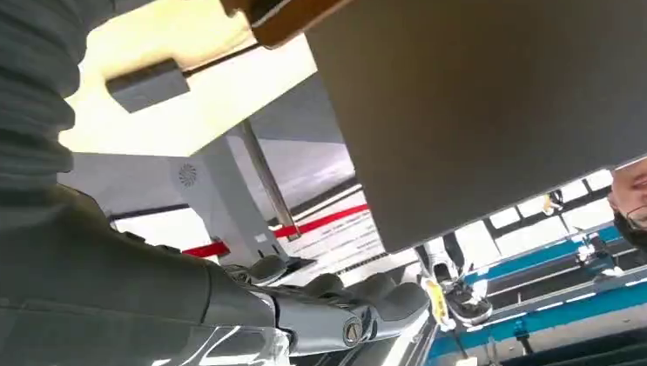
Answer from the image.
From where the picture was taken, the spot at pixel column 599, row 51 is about 201mm away.
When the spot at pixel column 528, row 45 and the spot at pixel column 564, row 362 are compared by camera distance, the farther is the spot at pixel column 564, row 362.
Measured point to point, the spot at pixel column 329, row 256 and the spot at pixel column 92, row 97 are 5555mm apart.
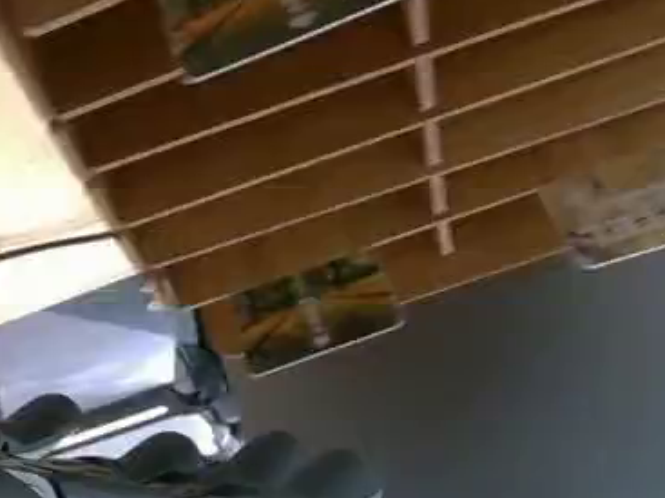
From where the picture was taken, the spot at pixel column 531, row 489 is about 381mm away.
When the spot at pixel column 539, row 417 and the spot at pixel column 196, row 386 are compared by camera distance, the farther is the spot at pixel column 196, row 386.
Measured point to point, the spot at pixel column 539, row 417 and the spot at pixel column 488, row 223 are 137mm apart.
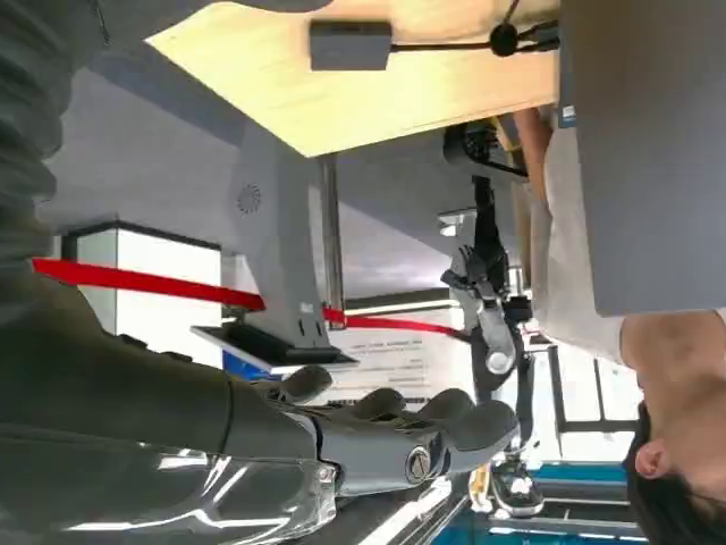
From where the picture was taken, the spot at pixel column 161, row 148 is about 2266mm away.
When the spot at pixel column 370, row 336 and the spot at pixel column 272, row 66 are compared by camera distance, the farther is the spot at pixel column 370, row 336.
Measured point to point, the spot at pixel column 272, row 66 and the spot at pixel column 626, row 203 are 332mm apart.
